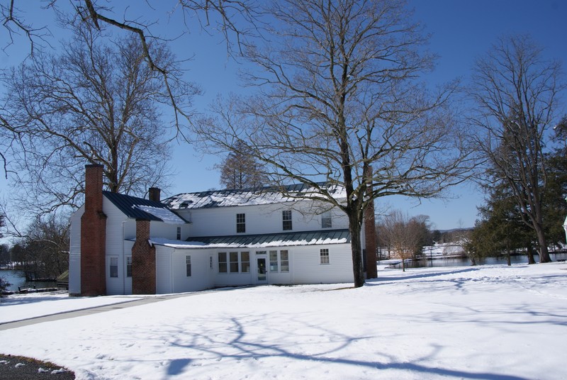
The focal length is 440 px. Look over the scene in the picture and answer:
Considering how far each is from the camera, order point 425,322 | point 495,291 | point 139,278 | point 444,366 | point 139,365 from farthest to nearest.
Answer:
point 139,278 → point 495,291 → point 425,322 → point 139,365 → point 444,366

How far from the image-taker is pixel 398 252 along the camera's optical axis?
158 ft

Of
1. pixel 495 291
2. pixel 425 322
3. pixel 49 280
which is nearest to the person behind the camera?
pixel 425 322

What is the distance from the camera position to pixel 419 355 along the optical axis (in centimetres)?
686

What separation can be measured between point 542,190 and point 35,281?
64.8m

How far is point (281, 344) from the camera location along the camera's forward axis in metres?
8.30

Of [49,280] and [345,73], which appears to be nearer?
[345,73]

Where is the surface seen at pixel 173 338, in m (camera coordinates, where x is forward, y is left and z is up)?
(9.49, 2.38, -3.21)

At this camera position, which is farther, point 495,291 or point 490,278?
point 490,278

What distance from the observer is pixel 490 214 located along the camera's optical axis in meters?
40.9

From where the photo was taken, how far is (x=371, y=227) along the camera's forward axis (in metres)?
30.7

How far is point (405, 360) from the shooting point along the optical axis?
669 cm

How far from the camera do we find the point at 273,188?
2062 centimetres

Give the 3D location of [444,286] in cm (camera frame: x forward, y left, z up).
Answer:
(1752, -643, -386)

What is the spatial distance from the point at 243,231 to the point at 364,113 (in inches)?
644

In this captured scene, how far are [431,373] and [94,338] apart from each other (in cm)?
754

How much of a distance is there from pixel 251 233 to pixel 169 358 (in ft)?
77.7

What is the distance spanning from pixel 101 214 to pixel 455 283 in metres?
19.9

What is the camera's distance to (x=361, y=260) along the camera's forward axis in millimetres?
20906

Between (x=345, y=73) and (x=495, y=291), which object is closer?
(x=495, y=291)

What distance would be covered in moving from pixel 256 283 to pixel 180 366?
22244 millimetres

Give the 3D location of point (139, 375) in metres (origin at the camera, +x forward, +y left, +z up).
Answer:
(7.04, 2.30, -2.97)

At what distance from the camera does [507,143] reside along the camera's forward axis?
113 ft
